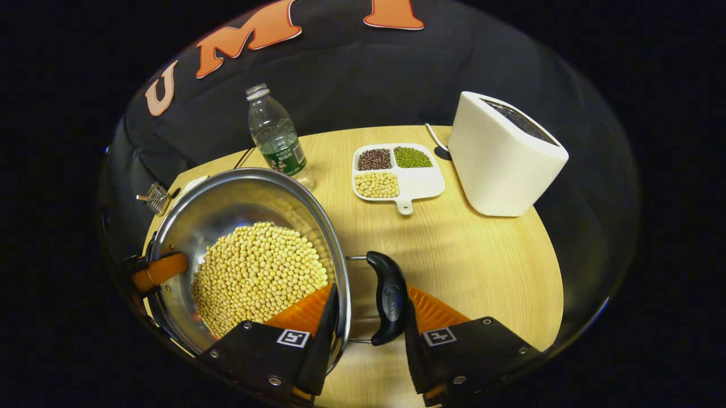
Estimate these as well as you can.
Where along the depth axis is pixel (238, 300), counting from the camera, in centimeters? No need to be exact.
That's 16 cm.

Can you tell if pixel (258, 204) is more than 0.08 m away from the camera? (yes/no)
Yes

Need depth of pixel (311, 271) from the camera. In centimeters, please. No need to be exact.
About 18 cm from the camera.

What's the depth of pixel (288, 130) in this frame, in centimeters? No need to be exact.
Its depth is about 25 cm.

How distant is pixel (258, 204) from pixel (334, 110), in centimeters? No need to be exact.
It's about 45 cm.

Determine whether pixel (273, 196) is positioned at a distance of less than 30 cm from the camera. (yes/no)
Yes

